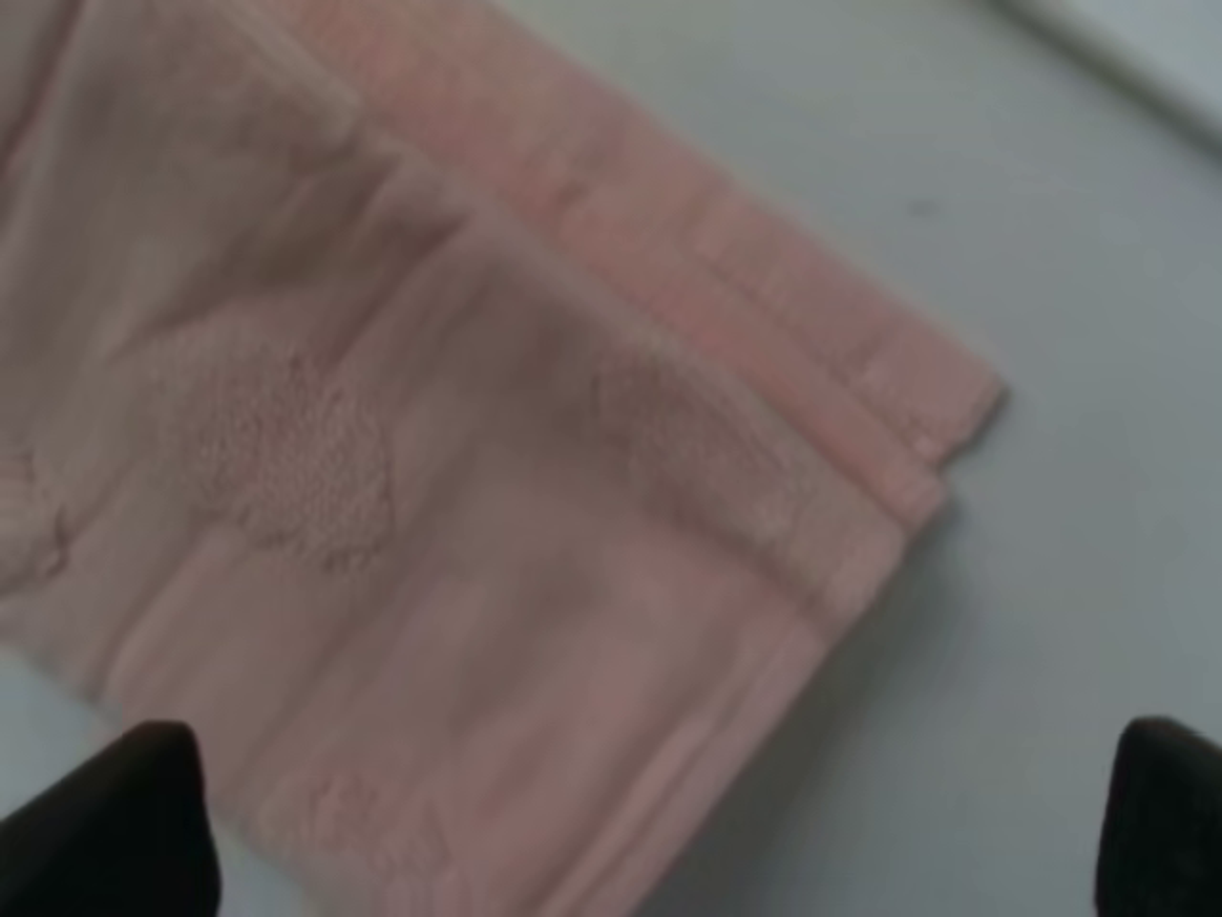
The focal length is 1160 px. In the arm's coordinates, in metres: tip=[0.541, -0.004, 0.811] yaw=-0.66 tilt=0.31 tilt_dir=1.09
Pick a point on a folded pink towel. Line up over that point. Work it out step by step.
Folded pink towel: pixel (478, 556)
Spot straight below the gripper: (639, 620)
Error right in the image ~ -0.026 m
Error up in the image ~ 0.009 m
Image right, in the arm's axes = (cos(yaw), sin(yaw)) = (cos(-0.66), sin(-0.66)) = (0.790, -0.613)
Image up, in the arm's axes = (-sin(yaw), cos(yaw)) = (0.613, 0.790)
Move = error right * image right + error up * image up = -0.026 * (0.790, -0.613) + 0.009 * (0.613, 0.790) = (-0.015, 0.023) m
Target = tip + move = (0.541, -0.004) + (-0.015, 0.023) = (0.526, 0.019) m
Length of the move = sqrt((-0.015)**2 + 0.023**2) = 0.027 m
Lined up already (within 0.02 m)? 0.027 >= 0.02, so no
